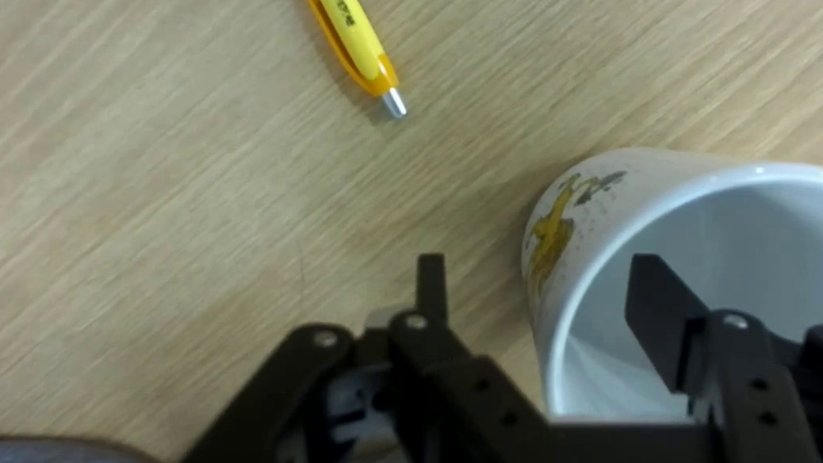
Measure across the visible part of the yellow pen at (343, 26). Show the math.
Real size ≈ 1.5 cm
Endpoints: (326, 36), (366, 15)
Apparent size = √((366 − 326)² + (36 − 15)²) = 45 px
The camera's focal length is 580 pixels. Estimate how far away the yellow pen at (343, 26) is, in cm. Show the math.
Depth = focal length × real size ÷ apparent size = 580 × 1.5 ÷ 45 = 19.3 cm
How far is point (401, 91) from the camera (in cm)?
19.9
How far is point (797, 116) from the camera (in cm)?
20.6
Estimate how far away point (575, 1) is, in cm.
19.3
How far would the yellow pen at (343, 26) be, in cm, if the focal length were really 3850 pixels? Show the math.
Depth = focal length × real size ÷ apparent size = 3850 × 1.5 ÷ 45 = 128.3 cm
